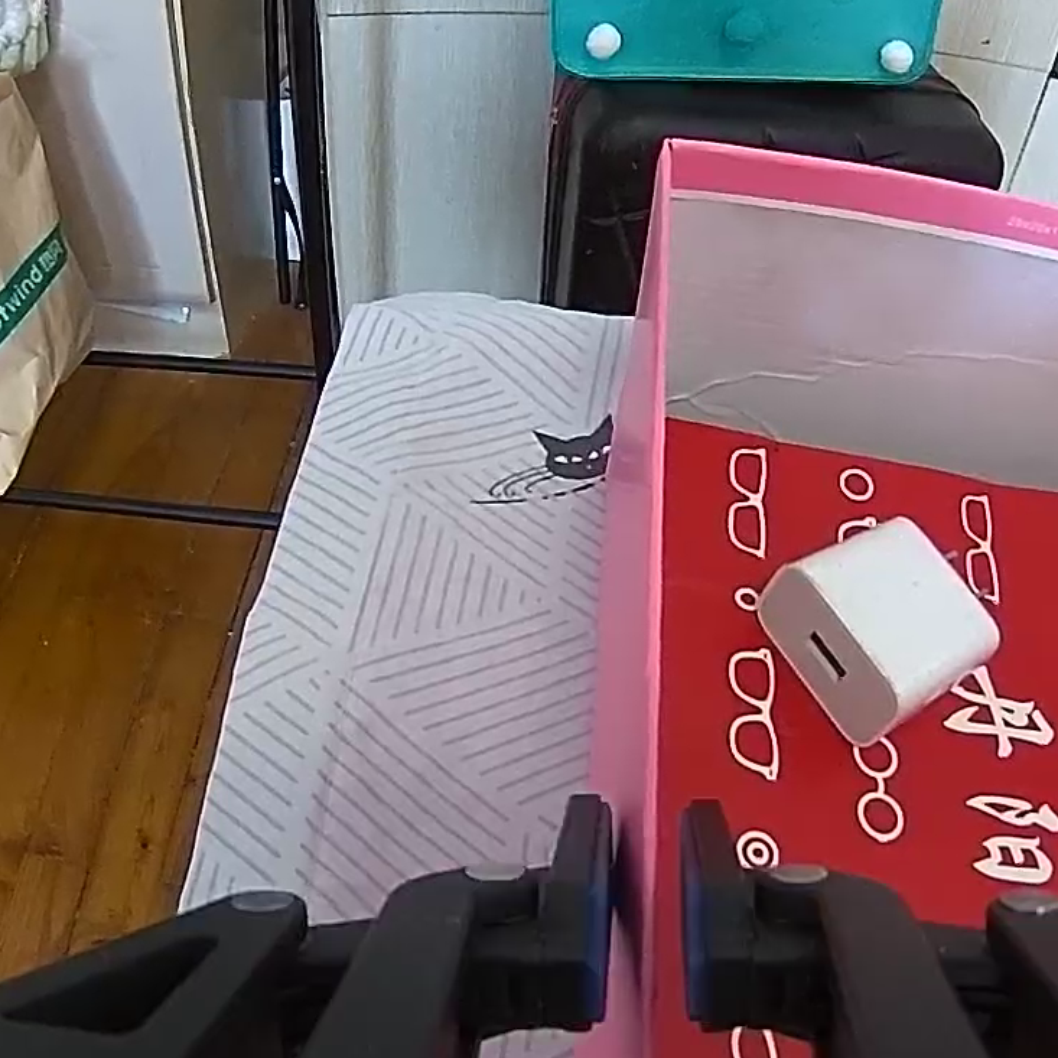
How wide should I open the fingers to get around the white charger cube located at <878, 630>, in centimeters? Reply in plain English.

The white charger cube located at <878, 630> measures 4.4 centimeters across.

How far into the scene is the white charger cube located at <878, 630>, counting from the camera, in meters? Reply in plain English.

The distance from the camera to the white charger cube located at <878, 630> is 0.231 meters.

